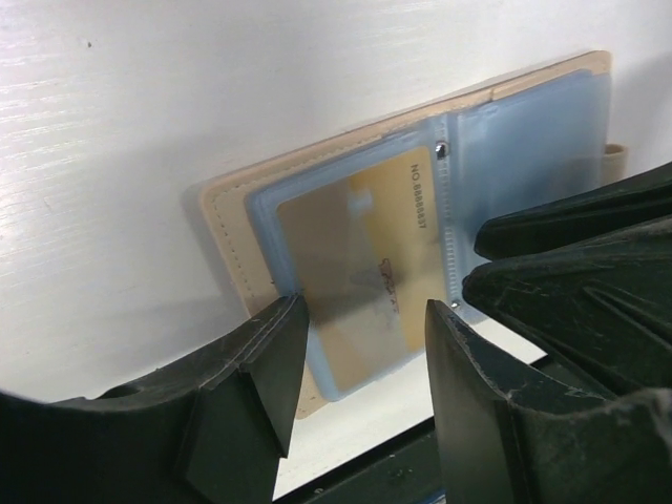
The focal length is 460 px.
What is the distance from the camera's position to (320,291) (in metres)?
0.155

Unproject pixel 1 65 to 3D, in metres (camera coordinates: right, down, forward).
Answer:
(-0.072, -0.040, 0.105)

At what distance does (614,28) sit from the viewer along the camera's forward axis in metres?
0.164

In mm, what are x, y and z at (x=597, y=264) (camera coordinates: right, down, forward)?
(72, 3, 118)

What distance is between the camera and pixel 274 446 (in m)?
0.111

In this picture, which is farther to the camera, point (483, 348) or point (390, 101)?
point (390, 101)

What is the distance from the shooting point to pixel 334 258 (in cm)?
15.2

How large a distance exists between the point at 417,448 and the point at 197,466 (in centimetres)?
19.9

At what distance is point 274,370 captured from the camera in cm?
11.0

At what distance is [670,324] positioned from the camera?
4.55 inches

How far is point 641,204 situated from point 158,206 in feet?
0.489

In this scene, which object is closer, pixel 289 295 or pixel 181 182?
pixel 181 182

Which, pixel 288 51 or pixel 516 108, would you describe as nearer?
pixel 288 51

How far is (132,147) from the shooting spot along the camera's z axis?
122mm

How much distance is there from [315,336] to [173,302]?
48 millimetres

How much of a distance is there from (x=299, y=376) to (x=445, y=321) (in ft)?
0.170

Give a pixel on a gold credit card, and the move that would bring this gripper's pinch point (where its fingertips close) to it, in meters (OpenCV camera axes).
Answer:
(368,242), offset (0.002, -0.022, 0.005)

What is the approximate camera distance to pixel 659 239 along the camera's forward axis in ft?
0.381
